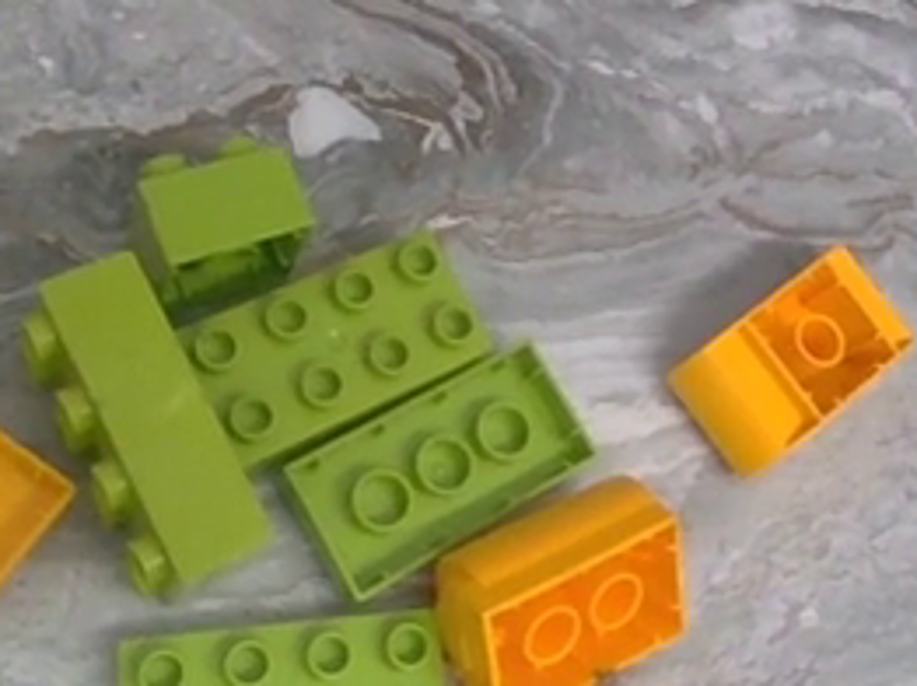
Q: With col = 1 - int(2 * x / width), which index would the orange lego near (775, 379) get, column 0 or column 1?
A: column 0
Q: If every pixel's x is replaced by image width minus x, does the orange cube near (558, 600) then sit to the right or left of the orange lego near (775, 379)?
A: right
